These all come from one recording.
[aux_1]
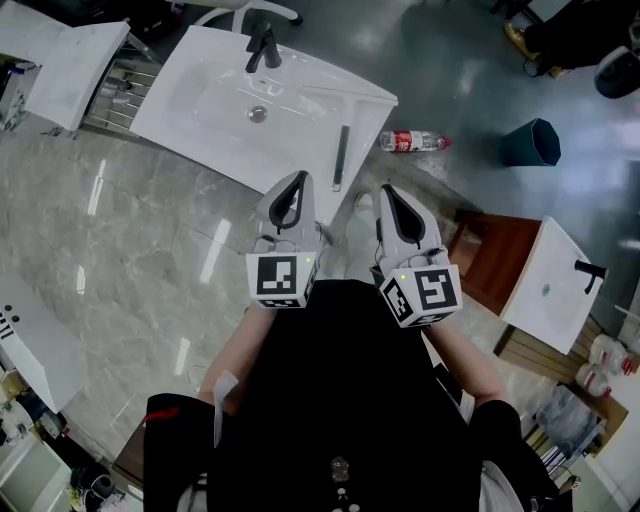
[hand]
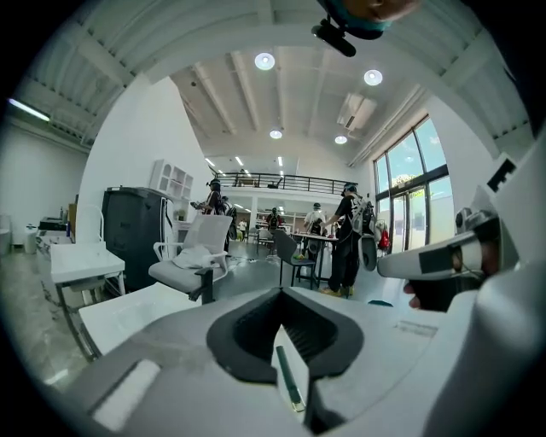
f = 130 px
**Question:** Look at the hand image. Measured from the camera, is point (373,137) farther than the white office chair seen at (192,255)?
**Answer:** Yep.

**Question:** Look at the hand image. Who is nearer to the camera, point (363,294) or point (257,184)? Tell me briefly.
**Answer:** Point (363,294), it seems.

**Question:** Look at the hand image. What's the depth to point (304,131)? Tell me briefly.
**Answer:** Around 5.34 m.

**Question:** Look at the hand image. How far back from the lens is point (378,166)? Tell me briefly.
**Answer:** Roughly 4.26 m from the viewpoint.

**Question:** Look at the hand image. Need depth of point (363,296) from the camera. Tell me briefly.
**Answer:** Roughly 1.42 m from the viewpoint.

